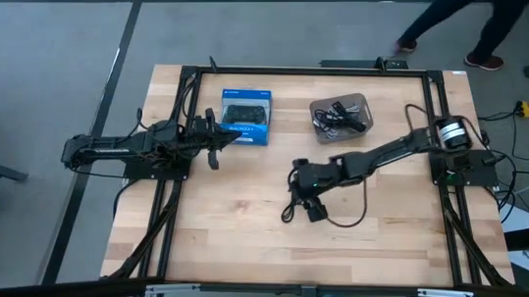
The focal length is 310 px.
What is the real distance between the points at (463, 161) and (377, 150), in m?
0.305
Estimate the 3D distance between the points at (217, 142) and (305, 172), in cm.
26.8
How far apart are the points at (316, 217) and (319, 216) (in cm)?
1.0
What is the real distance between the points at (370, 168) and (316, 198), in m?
0.210
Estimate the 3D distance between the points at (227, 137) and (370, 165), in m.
0.410
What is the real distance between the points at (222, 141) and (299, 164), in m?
0.235
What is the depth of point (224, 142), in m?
0.912
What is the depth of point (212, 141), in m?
0.876
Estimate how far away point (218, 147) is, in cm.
89.3
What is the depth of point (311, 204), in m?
0.886
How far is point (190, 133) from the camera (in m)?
0.877
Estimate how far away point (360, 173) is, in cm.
76.3
